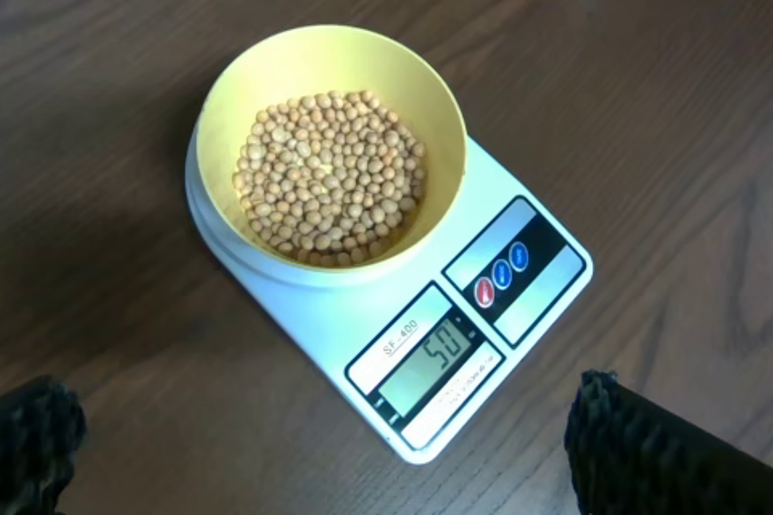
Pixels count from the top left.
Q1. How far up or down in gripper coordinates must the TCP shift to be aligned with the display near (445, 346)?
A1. You'd move 4.0 inches down.

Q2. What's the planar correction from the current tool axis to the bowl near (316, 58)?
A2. You'd move 0.3 inches left and 1.3 inches up.

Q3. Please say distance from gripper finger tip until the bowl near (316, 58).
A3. My estimate: 8.2 inches.

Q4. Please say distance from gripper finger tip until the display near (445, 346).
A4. My estimate: 7.4 inches.

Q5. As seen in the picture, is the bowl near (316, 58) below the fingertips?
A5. No.

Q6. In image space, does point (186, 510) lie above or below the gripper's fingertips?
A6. Point (186, 510) appears below the gripper's fingertips in the photo.

